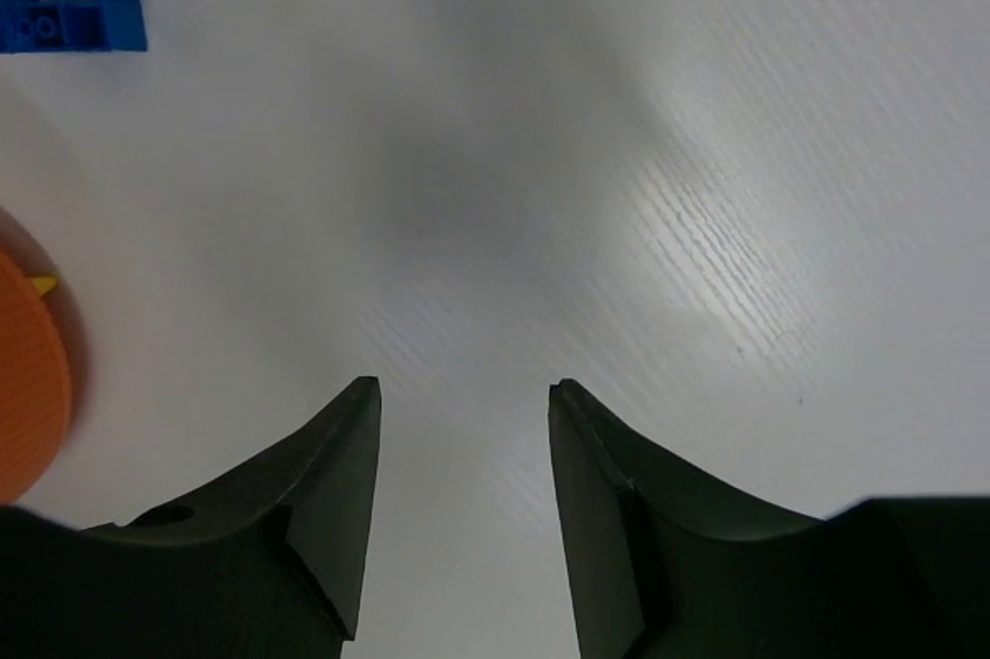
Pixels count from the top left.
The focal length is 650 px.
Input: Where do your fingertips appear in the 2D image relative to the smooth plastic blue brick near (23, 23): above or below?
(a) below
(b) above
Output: (a)
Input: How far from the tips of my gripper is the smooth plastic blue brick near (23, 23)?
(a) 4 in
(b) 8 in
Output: (b)
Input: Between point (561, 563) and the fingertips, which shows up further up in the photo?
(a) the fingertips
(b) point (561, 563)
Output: (a)
